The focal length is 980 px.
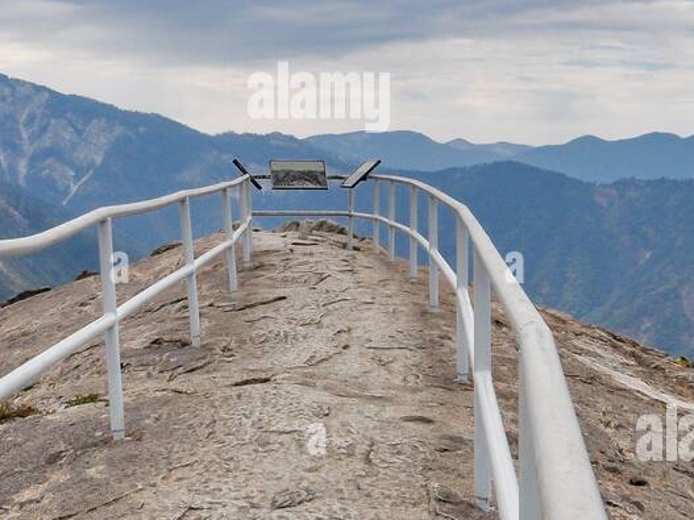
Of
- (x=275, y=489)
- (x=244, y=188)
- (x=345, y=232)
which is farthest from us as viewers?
(x=345, y=232)

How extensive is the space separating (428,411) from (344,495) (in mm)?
2064

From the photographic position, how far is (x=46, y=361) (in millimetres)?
5473

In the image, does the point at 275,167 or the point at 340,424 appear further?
the point at 275,167

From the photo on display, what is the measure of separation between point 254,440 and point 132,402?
72.5 inches

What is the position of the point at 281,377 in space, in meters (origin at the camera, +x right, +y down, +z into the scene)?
(-0.61, 1.06, 9.02)

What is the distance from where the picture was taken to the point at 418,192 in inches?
480

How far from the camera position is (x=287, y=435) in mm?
7179

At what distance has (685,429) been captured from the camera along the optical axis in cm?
954

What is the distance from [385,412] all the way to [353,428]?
1.88ft

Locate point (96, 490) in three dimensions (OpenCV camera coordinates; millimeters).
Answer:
(-1591, 1452, 6325)

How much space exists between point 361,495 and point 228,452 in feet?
4.03

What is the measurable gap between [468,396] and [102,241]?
3440mm

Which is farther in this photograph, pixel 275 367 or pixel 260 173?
pixel 260 173

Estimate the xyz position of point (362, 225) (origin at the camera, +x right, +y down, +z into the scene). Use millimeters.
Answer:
(454, -1036, 29450)

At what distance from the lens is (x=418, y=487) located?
621 centimetres

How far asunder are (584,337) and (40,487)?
8.18m

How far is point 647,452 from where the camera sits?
8194 mm

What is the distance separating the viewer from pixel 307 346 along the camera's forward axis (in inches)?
408

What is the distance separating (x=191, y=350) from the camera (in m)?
10.3

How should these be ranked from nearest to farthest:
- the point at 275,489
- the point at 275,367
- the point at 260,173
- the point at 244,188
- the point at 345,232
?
the point at 275,489 < the point at 275,367 < the point at 244,188 < the point at 260,173 < the point at 345,232

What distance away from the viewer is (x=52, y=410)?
8384 millimetres

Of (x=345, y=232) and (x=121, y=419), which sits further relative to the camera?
(x=345, y=232)
